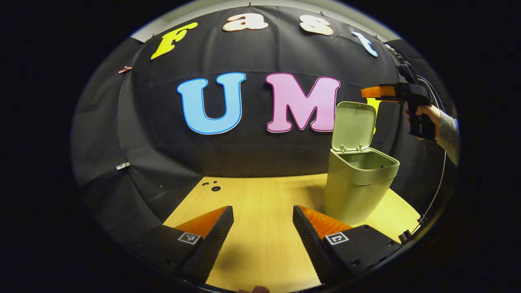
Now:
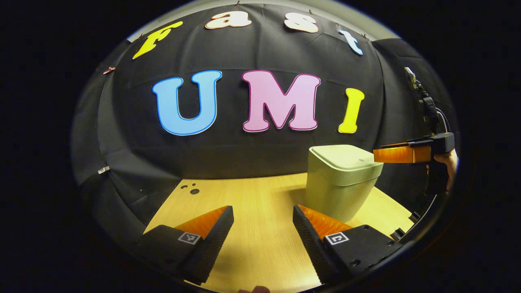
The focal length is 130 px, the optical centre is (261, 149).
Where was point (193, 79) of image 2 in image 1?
[218, 80]
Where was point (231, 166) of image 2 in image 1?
[254, 165]
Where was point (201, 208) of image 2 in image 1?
[222, 204]
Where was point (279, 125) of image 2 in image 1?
[301, 126]
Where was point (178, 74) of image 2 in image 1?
[202, 75]
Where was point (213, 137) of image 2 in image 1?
[237, 137]
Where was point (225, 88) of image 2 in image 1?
[249, 89]
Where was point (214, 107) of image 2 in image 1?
[239, 108]
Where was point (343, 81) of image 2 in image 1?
[362, 84]
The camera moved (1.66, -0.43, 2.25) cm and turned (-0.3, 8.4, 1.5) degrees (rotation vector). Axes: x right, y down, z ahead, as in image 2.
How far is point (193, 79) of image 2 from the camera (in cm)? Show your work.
Same point in image 1: (218, 80)
Lens distortion: too large to triangulate
Estimated depth ≈ 41.0 cm
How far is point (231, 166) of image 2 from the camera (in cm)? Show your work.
Same point in image 1: (254, 165)
Lens distortion: small
Without the rotation = (254, 165) rotated by (0.3, -8.4, -1.5) degrees = (235, 165)
Disparity in x = 235 − 231 = 4 px, too small to triangulate
Estimated depth ≈ 63.0 cm
